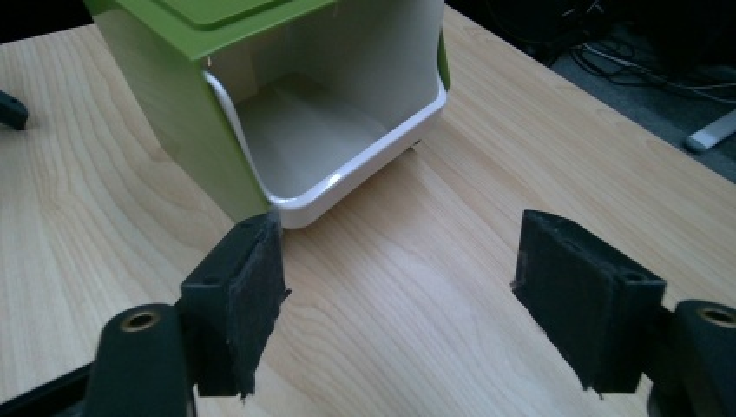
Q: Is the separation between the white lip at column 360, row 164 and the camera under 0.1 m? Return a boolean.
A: False
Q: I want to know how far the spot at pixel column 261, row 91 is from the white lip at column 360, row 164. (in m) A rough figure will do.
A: About 0.15 m, straight-line.
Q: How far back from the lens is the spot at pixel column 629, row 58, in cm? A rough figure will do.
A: Estimated at 149 cm.
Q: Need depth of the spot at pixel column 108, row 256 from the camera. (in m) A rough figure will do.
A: 0.22 m from the camera.
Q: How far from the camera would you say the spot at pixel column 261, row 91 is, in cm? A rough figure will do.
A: Roughly 31 cm from the viewpoint.
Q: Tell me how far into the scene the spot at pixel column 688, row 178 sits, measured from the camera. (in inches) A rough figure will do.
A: That's 11 in.
